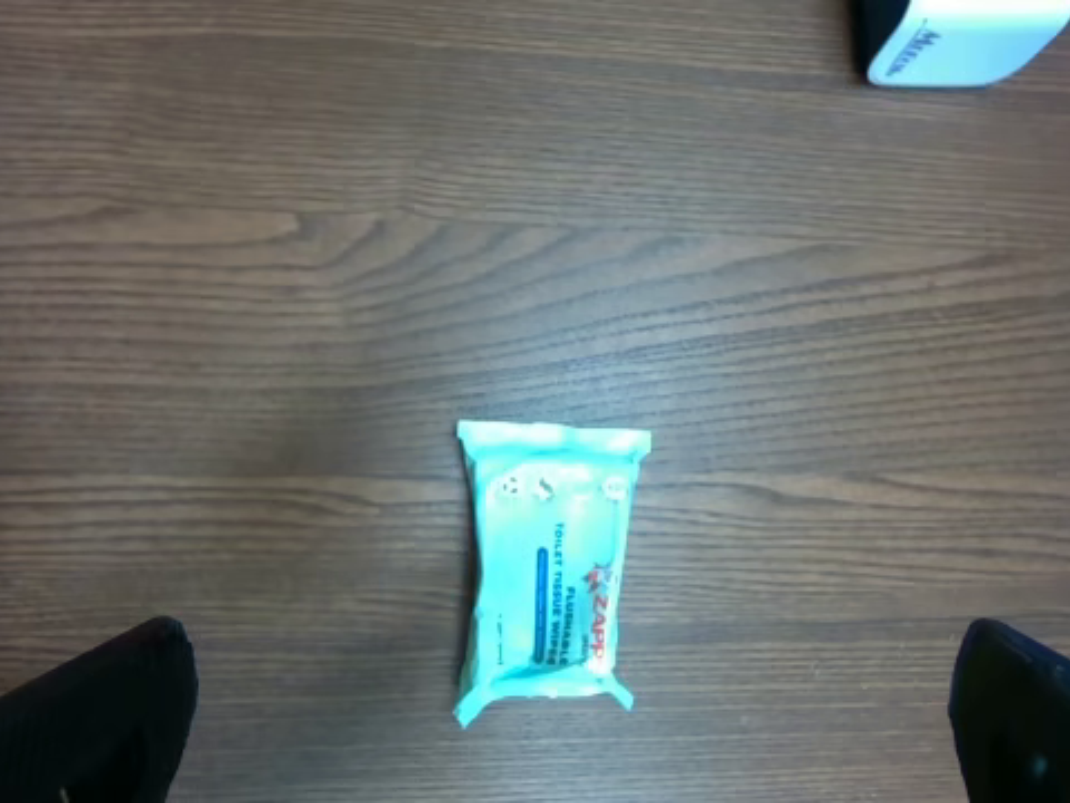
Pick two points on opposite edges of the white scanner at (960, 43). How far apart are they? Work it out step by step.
Real size ≈ 8.8 cm
Opposite edges: (863, 43), (1046, 43)
Apparent size = 1046 - 863 = 183 px
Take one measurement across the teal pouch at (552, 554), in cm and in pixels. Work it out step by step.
Real size ≈ 12.1 cm
Opposite edges: (551, 697), (554, 425)
Apparent size = sqrt((554 - 551)^2 + (697 - 425)^2) = 272 px
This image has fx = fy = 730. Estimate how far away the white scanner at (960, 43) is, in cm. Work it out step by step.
Depth = focal length * real size / apparent size = 730 * 8.8 / 183 = 35.1 cm
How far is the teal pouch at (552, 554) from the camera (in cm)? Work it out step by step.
Depth = focal length * real size / apparent size = 730 * 12.1 / 272 = 32.5 cm
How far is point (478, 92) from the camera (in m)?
0.355
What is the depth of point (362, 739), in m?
0.321
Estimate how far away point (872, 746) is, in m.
0.356
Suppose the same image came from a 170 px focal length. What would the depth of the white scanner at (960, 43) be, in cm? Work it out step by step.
Depth = focal length * real size / apparent size = 170 * 8.8 / 183 = 8.2 cm
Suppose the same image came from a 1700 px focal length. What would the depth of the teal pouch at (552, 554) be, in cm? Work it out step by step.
Depth = focal length * real size / apparent size = 1700 * 12.1 / 272 = 75.6 cm
